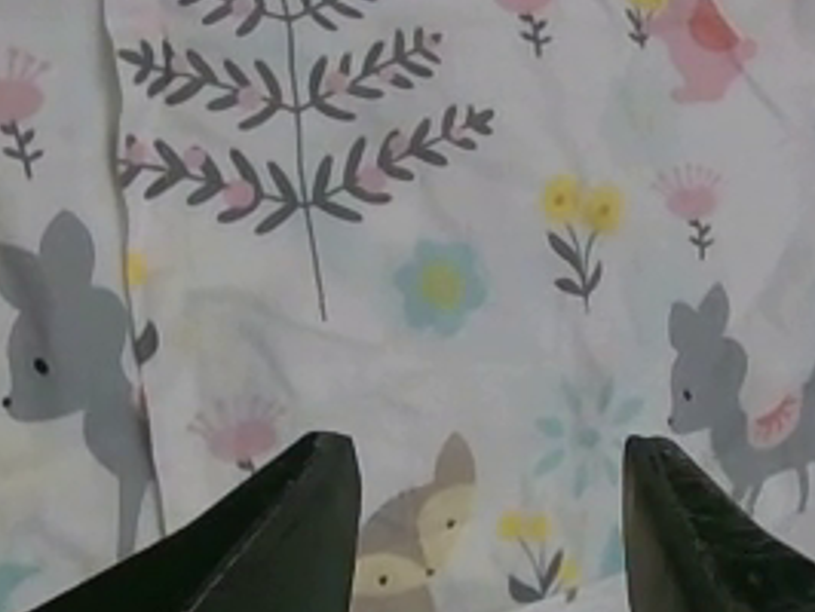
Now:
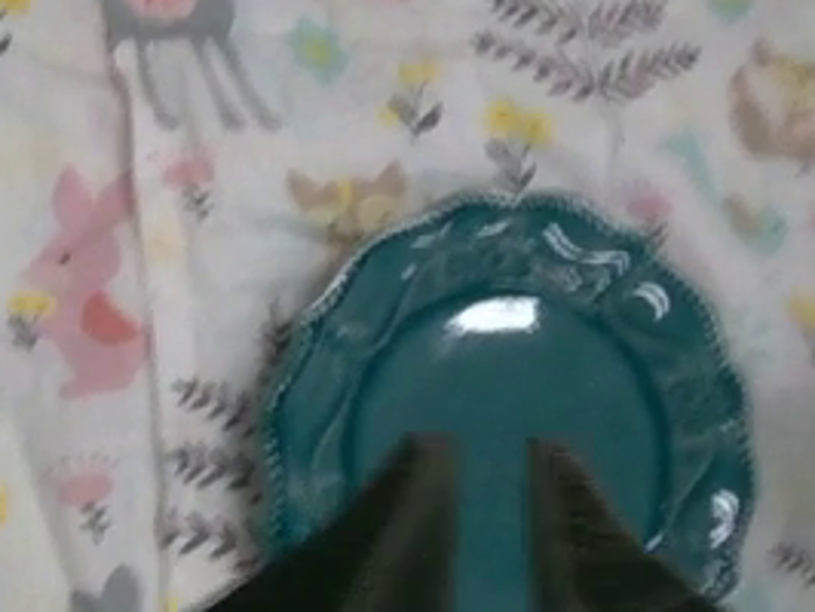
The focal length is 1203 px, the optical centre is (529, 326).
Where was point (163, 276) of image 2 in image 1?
out of view
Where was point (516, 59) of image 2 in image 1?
out of view
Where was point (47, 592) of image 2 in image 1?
out of view
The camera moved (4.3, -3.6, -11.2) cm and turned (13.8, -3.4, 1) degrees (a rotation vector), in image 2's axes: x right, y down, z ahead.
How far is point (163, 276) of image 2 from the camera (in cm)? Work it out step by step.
In image 1: out of view, so can't triangulate
Estimated depth ≈ 41.4 cm
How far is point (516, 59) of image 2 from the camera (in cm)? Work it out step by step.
In image 1: out of view, so can't triangulate
Estimated depth ≈ 49.5 cm
